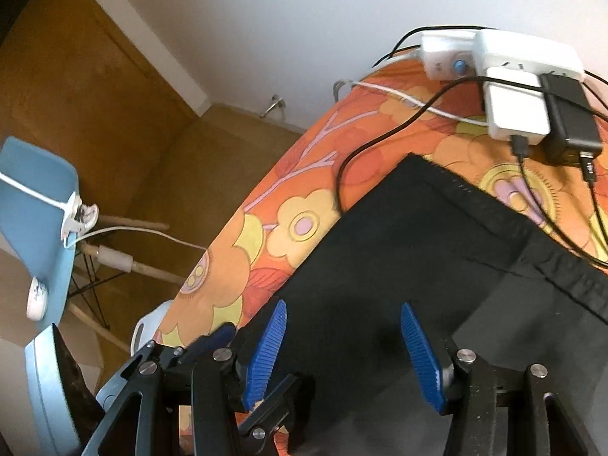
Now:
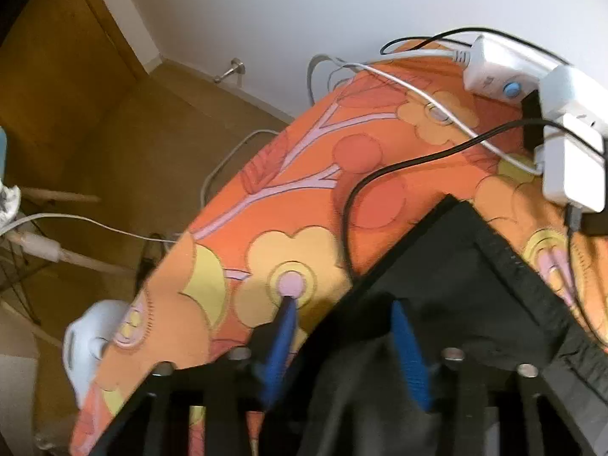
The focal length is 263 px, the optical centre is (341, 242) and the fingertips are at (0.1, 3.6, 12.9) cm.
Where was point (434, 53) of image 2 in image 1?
[398, 58]
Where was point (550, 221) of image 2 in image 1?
[507, 158]
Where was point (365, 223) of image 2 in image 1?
[351, 181]
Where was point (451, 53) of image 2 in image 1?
[408, 55]
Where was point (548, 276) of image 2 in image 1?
[509, 200]
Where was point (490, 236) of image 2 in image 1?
[438, 173]
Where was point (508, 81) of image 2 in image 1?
[453, 62]
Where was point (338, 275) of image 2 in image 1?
[333, 215]
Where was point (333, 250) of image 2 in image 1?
[331, 201]
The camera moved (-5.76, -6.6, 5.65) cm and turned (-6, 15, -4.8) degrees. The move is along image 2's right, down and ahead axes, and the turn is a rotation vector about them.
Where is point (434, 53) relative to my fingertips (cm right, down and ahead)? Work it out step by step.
Same point in image 1: (398, 58)
Lens distortion: significant, but it mostly cancels in the depth
With the camera's turn undone = (398, 58) rotated by (6, -15, 4.8) degrees = (347, 23)
Shift in x = 347 - 434 = -87 px
Pixels from centre = 347 - 341 = 6 px
Depth = (focal length * move right - pixels from centre * move ahead) / shift = (263 * (-5.76) - 6 * 5.65) / (-87) = (-1514.88 - 33.9) / (-87) = -1548.78 / (-87) = 17.8 cm
Right of the camera ~ 8.3 cm
Down from the camera ~ -16.9 cm
Offset = (right, down, depth) - fingertips = (8.3, -16.9, 17.8) - (0.1, 3.6, 12.9) = (8.2, -20.5, 4.9) cm
Between the fingers? no
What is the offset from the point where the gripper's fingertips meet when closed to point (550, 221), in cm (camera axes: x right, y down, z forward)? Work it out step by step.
Same point in image 1: (507, 158)
Lens distortion: too large to triangulate
Depth by eye ~ 14.9 cm
Right of the camera ~ 15.6 cm
Down from the camera ~ -1.6 cm
Offset = (right, down, depth) - fingertips = (15.6, -1.6, 14.9) - (0.1, 3.6, 12.9) = (15.5, -5.2, 2.0) cm
Between the fingers? no
